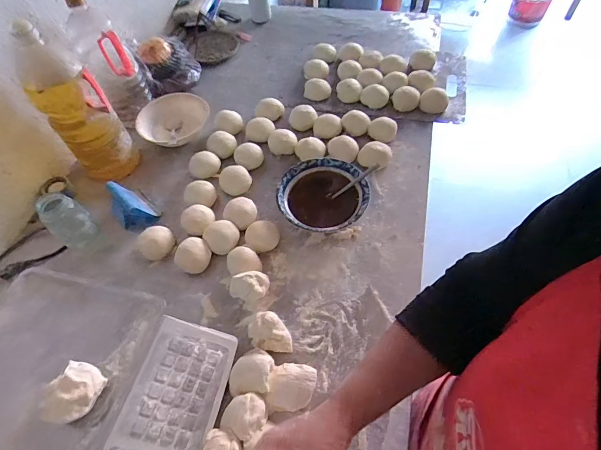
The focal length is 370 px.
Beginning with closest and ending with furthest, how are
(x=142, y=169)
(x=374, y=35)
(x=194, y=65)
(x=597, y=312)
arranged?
1. (x=597, y=312)
2. (x=142, y=169)
3. (x=194, y=65)
4. (x=374, y=35)

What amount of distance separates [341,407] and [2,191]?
745 mm

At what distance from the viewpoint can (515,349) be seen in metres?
0.270

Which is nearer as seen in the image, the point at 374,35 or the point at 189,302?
the point at 189,302

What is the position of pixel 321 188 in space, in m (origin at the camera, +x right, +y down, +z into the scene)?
(0.041, -0.072, 0.736)

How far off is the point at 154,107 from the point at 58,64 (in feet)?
0.844

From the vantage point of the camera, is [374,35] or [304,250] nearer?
[304,250]

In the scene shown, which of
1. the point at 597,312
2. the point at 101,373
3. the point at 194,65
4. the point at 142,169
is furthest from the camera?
the point at 194,65

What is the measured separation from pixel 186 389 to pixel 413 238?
461mm

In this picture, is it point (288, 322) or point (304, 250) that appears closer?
point (288, 322)

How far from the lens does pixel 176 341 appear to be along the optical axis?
1.770ft

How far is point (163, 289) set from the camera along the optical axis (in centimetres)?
66.4

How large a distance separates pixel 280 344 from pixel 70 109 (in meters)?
0.565

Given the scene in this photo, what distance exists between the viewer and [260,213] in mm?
771

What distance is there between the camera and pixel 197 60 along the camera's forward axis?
1045 millimetres

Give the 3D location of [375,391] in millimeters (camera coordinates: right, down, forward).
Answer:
(77, 172, 376)

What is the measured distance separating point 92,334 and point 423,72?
0.955 metres

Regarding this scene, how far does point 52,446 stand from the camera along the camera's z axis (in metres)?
0.440

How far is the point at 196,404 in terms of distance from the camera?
514 millimetres

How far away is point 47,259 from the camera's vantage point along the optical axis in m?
0.701

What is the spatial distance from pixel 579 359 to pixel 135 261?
0.667m

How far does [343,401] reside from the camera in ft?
1.196

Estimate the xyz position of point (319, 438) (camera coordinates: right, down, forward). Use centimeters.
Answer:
(1.9, 20.6, 35.4)
